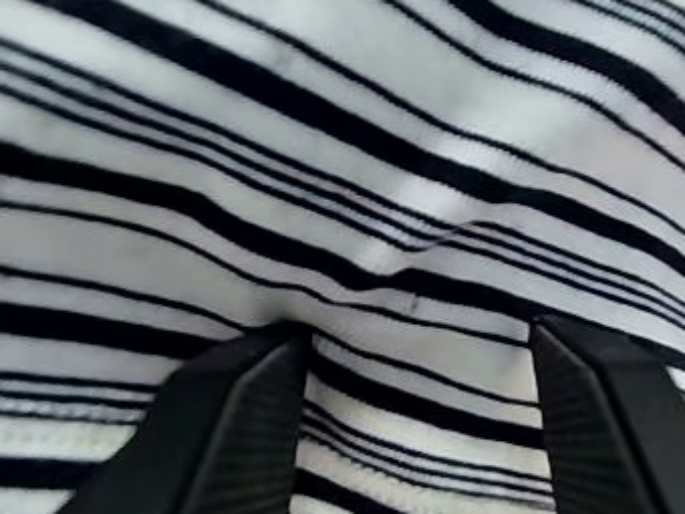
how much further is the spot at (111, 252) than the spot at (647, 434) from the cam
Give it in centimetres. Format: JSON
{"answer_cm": 2.5}
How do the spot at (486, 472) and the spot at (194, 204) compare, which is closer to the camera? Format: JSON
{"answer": "spot at (194, 204)"}
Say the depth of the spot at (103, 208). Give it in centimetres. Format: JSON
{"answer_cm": 8.2}
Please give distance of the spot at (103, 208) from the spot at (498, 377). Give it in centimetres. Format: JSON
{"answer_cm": 6.7}
